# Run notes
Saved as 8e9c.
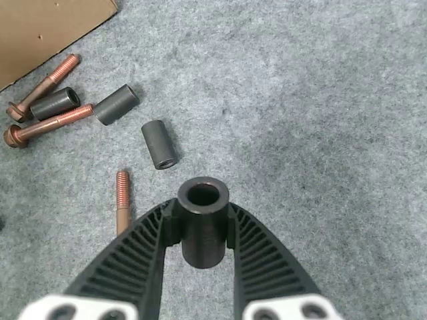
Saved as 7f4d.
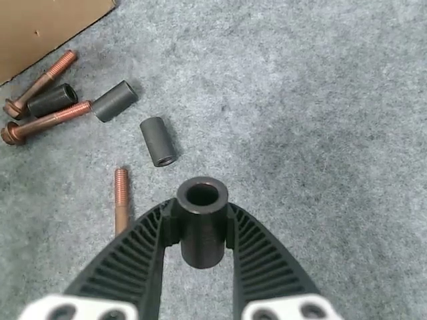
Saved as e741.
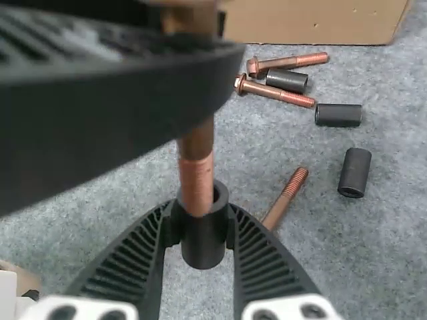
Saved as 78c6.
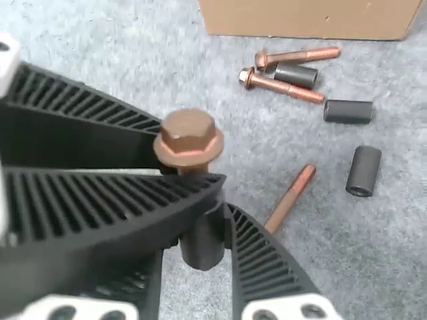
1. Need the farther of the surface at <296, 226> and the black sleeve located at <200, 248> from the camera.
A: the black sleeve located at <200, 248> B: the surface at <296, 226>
B
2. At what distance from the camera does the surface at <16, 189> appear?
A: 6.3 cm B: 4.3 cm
A
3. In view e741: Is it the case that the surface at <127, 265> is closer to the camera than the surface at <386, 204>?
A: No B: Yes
B
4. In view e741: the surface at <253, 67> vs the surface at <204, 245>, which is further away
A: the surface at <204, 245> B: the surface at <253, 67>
B
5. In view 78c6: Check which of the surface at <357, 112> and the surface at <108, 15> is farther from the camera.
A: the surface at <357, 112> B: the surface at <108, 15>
B
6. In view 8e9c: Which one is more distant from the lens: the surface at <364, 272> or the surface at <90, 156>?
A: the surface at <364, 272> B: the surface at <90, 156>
B
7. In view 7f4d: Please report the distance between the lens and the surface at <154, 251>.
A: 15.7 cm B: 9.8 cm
B
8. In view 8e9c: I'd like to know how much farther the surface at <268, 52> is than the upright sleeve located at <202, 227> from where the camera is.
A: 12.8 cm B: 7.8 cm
A
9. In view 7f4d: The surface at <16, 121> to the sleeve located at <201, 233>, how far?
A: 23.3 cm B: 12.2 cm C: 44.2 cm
A
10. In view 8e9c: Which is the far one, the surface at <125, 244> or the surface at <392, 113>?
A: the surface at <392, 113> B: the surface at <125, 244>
A
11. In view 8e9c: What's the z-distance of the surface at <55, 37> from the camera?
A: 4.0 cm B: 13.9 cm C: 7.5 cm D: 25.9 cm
D
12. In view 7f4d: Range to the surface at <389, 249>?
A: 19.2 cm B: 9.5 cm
A
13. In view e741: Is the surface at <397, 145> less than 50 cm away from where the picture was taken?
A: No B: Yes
B
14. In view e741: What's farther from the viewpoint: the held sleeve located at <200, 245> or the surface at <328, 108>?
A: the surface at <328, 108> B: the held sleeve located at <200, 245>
A
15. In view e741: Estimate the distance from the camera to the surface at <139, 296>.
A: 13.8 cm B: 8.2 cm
B
